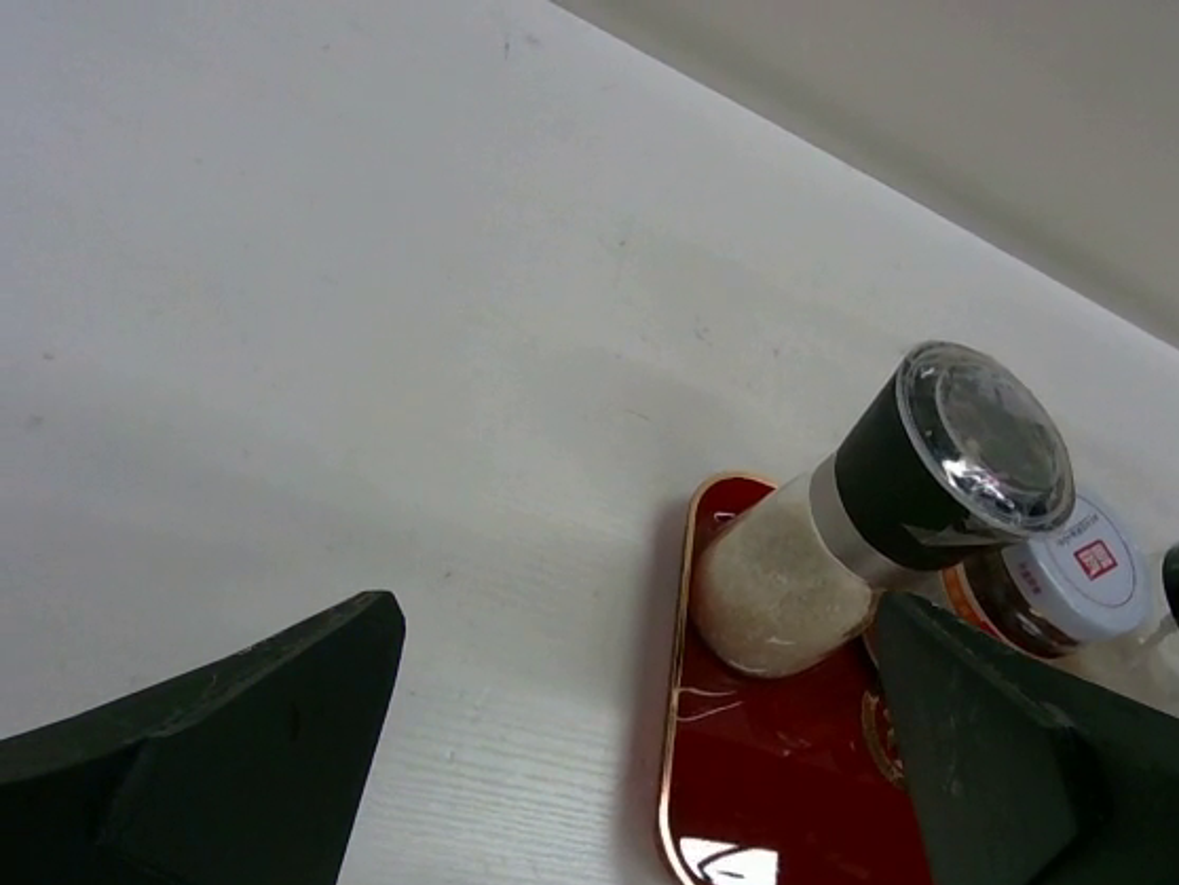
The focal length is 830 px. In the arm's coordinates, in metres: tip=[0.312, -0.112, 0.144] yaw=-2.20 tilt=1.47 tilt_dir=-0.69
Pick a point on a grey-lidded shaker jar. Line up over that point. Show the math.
Grey-lidded shaker jar: pixel (951, 469)
Going straight down, the gripper lands at: (442, 787)
Error right in the picture ~ 0.086 m
Error up in the picture ~ 0.057 m
Picture right, in the arm's axes = (cos(yaw), sin(yaw)) = (cos(-2.20), sin(-2.20)) = (-0.589, -0.808)
Picture up, in the arm's axes = (-sin(yaw), cos(yaw)) = (0.808, -0.589)
Move = error right * picture right + error up * picture up = 0.086 * (-0.589, -0.808) + 0.057 * (0.808, -0.589) = (-0.005, -0.103) m
Goal = tip + move = (0.312, -0.112) + (-0.005, -0.103) = (0.307, -0.215) m
Distance to move = sqrt((-0.005)**2 + (-0.103)**2) = 0.103 m
Lined up before moving (within 0.02 m)? 0.103 >= 0.02, so no
